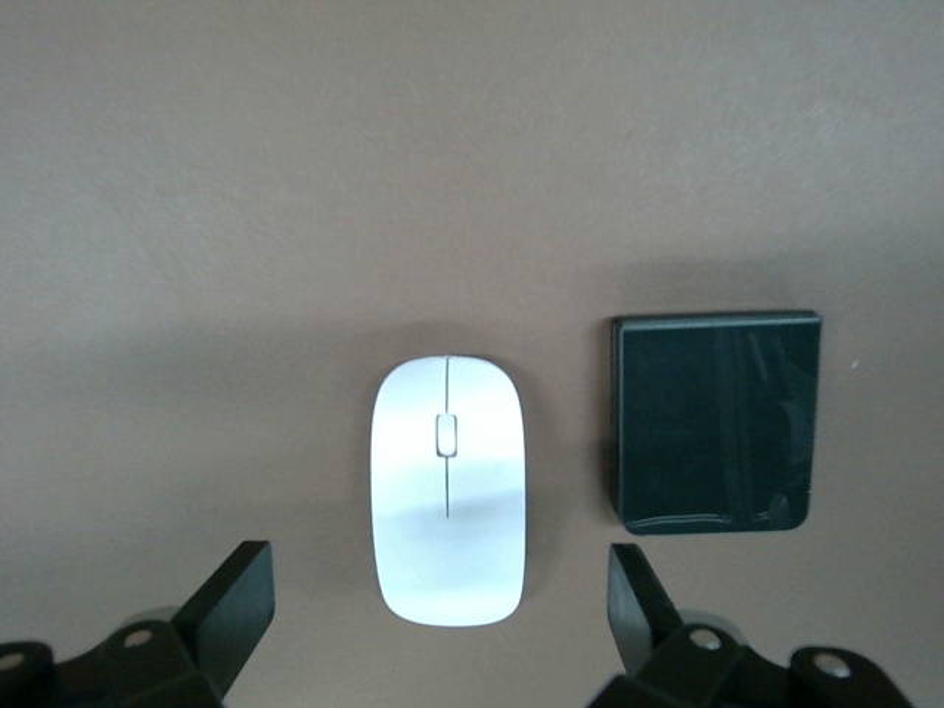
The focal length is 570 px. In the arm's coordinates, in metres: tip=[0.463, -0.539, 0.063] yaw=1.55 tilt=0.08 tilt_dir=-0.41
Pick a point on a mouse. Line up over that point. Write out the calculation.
Mouse: at (447, 490)
Going straight down, the gripper lands at: (452, 512)
Error right in the picture ≈ -0.001 m
Error up in the picture ≈ 0.008 m
Picture right, in the arm's axes = (cos(yaw), sin(yaw)) = (cos(1.55), sin(1.55)) = (0.021, 1.000)
Picture up, in the arm's axes = (-sin(yaw), cos(yaw)) = (-1.000, 0.021)
Move = error right * picture right + error up * picture up = -0.001 * (0.021, 1.000) + 0.008 * (-1.000, 0.021) = (-0.008, -0.001) m
Target = tip + move = (0.463, -0.539) + (-0.008, -0.001) = (0.455, -0.540) m
Distance to move = sqrt((-0.008)^2 + (-0.001)^2) = 0.008 m
Lined up before moving (within 0.02 m)? 0.008 < 0.02, so yes
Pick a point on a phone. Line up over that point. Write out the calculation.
Phone: at (714, 438)
Going straight down, the gripper lands at: (452, 512)
Error right in the picture ≈ 0.099 m
Error up in the picture ≈ 0.023 m
Picture right, in the arm's axes = (cos(yaw), sin(yaw)) = (cos(1.55), sin(1.55)) = (0.021, 1.000)
Picture up, in the arm's axes = (-sin(yaw), cos(yaw)) = (-1.000, 0.021)
Move = error right * picture right + error up * picture up = 0.099 * (0.021, 1.000) + 0.023 * (-1.000, 0.021) = (-0.021, 0.099) m
Target = tip + move = (0.463, -0.539) + (-0.021, 0.099) = (0.442, -0.440) m
Distance to move = sqrt((-0.021)^2 + 0.099^2) = 0.101 m
Lined up before moving (within 0.02 m)? 0.101 >= 0.02, so no
